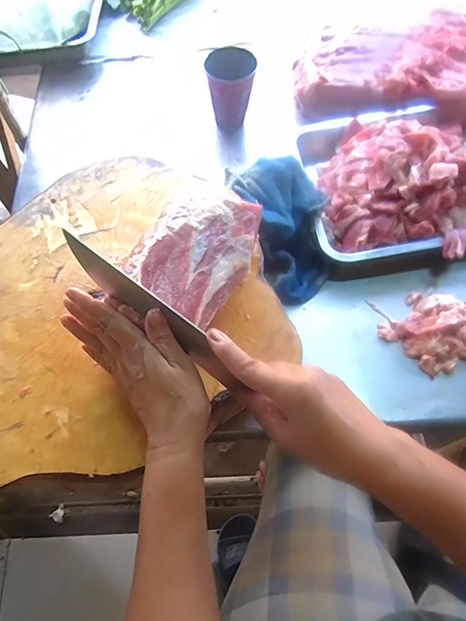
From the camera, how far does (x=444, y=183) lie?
1.857 ft

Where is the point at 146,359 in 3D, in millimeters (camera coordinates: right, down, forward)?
(-72, 43, 333)

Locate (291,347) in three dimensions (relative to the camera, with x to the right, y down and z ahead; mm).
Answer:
(59, 41, 420)

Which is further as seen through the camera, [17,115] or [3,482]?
[17,115]

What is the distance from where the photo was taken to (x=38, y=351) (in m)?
0.415

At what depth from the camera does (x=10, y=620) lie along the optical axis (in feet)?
2.847

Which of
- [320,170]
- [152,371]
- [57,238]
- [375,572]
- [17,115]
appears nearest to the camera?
[152,371]

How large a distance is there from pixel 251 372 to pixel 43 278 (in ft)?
0.961

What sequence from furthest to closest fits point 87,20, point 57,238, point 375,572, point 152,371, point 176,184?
point 87,20, point 176,184, point 57,238, point 375,572, point 152,371

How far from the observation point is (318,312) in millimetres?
555

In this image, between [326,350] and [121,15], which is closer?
[326,350]

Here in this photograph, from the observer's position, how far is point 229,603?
417 mm

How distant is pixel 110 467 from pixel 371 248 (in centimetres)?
43.4

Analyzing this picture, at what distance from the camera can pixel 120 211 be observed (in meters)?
0.523

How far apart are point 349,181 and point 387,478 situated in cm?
44.0

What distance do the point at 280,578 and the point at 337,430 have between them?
0.732ft

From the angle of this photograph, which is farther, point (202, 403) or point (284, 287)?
point (284, 287)

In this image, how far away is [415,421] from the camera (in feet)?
1.575

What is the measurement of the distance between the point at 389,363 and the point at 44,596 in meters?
0.997

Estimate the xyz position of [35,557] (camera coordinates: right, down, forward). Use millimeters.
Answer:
(-504, 634, 935)

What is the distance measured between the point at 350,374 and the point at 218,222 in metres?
0.258

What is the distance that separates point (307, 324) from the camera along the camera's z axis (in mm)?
549

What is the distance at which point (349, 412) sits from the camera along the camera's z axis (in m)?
0.309
